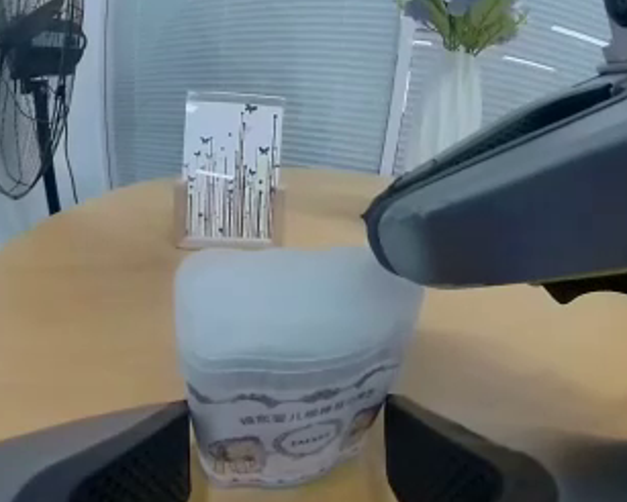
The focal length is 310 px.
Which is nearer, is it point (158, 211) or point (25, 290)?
point (25, 290)

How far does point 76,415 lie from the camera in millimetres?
109

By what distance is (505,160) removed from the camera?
0.188 ft

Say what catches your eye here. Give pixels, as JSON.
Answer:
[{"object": "standing fan", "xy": [25, 41]}]

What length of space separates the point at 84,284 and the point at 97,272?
0.065ft

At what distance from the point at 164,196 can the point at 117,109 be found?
3.236 feet

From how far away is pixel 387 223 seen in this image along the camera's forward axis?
74mm

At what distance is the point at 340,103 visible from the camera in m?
0.821

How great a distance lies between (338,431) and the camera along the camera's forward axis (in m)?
0.093

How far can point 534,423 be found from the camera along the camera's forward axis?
0.433ft

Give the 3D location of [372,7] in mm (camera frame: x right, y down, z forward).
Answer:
(165, -653, 692)

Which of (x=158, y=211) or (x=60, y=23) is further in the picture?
(x=60, y=23)

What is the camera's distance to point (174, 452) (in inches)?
2.85

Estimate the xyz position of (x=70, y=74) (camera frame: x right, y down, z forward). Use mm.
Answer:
(-659, -485, 631)

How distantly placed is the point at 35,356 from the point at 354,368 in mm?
176

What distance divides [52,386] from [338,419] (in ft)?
0.467

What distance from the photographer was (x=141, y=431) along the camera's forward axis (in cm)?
6.3
